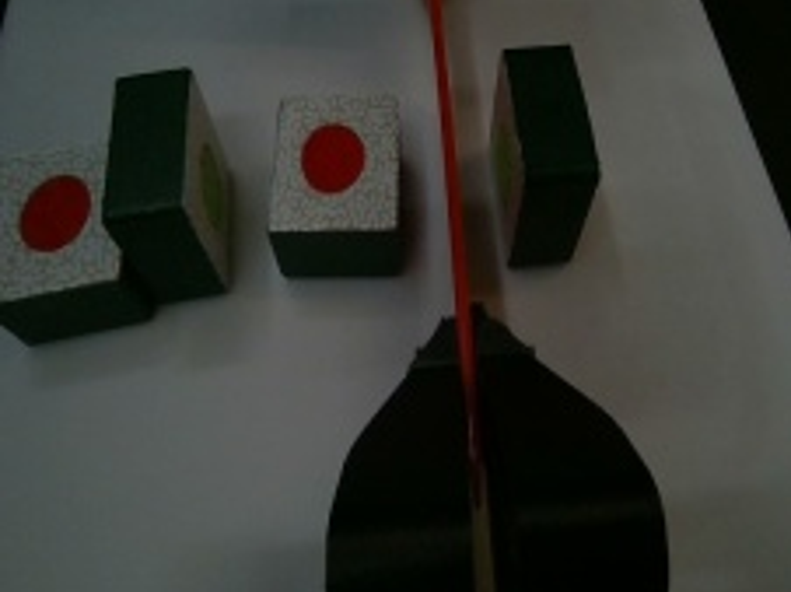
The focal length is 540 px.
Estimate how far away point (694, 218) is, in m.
0.17
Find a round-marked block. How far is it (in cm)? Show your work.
Location: (334, 197)
Edge pixels: (274, 185), (397, 185)
Apparent size = 397 - 274 = 123 px
True size ≈ 3.3 cm
Depth = focal length × true size / apparent size = 540 × 3.3 / 123 = 14.5 cm
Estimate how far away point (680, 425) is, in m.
0.15
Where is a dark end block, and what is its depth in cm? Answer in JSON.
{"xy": [544, 152], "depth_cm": 13.8}
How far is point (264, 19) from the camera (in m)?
0.19
